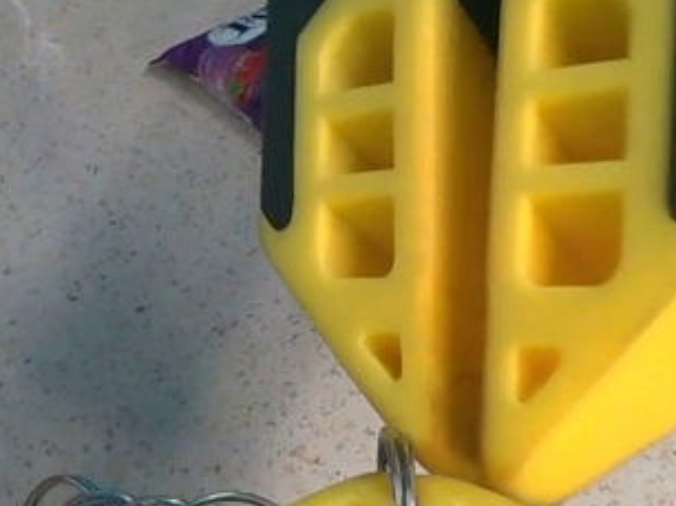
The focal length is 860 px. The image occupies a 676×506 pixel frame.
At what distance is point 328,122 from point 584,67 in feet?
0.11

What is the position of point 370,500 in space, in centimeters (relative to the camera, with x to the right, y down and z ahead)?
(0.3, 2.4, 8.5)

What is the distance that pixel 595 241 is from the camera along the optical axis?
0.303 feet

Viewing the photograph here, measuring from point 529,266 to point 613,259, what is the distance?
0.01 meters

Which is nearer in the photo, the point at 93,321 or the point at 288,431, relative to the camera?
the point at 288,431

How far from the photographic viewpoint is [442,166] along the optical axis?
102mm

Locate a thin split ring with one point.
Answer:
(398, 473)

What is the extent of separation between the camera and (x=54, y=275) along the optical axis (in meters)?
0.39

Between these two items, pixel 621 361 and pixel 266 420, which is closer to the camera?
pixel 621 361

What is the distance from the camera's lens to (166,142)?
1.500 ft

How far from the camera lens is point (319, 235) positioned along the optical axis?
107 mm

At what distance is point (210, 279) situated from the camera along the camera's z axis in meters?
0.39

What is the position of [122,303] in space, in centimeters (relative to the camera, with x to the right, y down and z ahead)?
(-9.2, 2.1, 38.0)

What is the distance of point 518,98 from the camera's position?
3.63 inches

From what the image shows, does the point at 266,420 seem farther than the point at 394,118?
Yes

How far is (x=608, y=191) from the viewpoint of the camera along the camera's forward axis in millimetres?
85

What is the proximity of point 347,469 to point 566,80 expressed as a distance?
25.0 cm

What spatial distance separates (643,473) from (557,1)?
10.20 inches
